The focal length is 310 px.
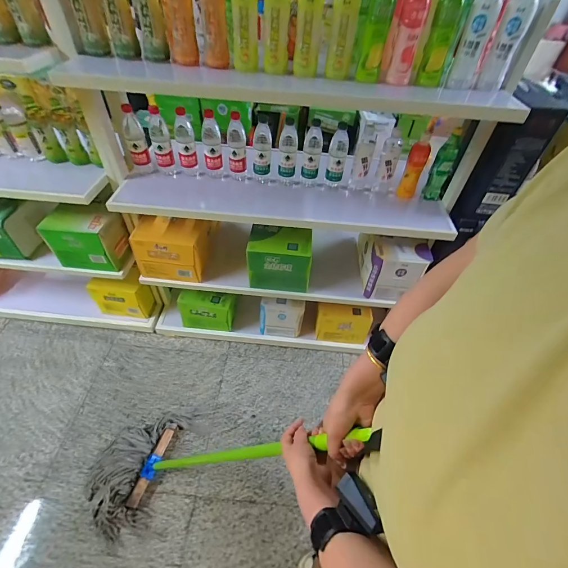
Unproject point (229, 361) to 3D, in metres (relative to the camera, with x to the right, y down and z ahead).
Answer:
(-0.267, 0.380, 1.531)

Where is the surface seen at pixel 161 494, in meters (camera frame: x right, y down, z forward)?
(-0.450, 0.774, 1.156)

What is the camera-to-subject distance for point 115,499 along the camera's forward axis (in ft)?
3.61

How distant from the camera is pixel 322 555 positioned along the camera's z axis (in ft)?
1.19

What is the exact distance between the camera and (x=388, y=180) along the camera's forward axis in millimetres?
1116

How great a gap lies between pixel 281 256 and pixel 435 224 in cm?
53.0

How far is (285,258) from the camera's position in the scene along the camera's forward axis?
1.16m

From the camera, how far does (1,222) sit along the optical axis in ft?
3.99

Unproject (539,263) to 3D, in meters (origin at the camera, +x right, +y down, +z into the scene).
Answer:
(0.161, -0.013, 0.198)

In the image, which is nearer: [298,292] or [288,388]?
[298,292]

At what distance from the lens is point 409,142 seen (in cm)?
191.0

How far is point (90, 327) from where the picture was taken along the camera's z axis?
1.59 meters

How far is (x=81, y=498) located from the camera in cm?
114.1

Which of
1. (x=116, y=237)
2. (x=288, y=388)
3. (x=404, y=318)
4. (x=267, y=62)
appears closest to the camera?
(x=404, y=318)

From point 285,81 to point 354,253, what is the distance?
0.79m

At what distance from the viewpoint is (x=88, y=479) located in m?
1.18

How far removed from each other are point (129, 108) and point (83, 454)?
128.8 cm

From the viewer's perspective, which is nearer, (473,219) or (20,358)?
(473,219)

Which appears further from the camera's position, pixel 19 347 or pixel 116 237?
pixel 19 347

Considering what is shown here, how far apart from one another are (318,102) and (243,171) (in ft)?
1.46

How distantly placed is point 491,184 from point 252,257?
2.727ft

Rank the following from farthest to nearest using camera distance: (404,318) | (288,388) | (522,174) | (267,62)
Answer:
(288,388)
(522,174)
(267,62)
(404,318)

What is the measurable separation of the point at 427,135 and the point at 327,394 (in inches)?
43.88
